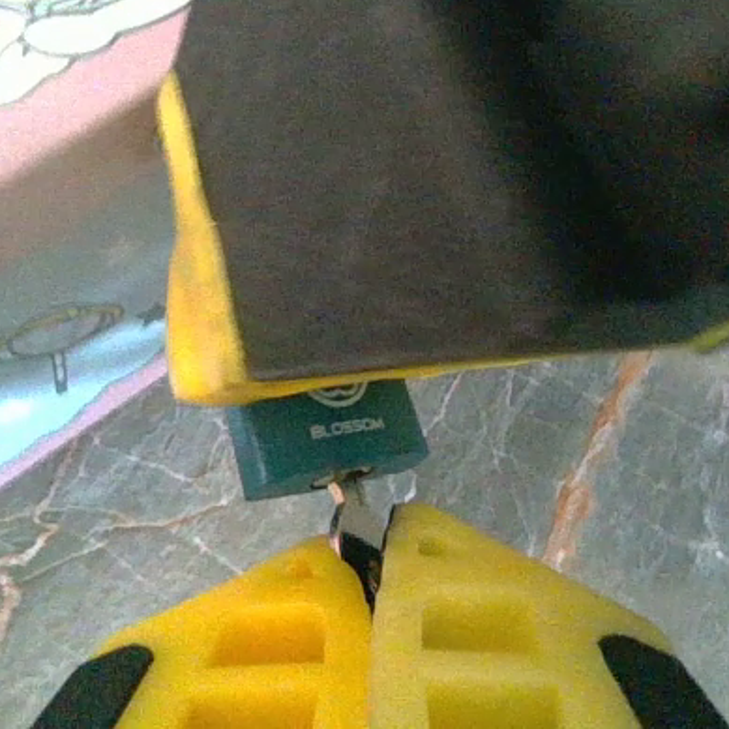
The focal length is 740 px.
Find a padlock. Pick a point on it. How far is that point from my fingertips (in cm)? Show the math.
Where the fingertips would meet: at (378, 553), depth ≈ 9.4 cm
Padlock: at (327, 445), depth ≈ 8.5 cm
Forward = object depth − fingertip depth = 8.5 − 9.4 = -0.9 cm
Right of the fingertips ≈ -0.6 cm
Down from the fingertips ≈ -1.6 cm
Total distance = √(forward² + right² + down²) = √((-0.9)² + (-0.6)² + (-1.6)²) = 1.9 cm
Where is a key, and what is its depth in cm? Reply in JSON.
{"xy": [357, 516], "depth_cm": 8.7}
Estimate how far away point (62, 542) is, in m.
0.14
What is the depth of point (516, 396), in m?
0.15
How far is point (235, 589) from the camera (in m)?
0.07
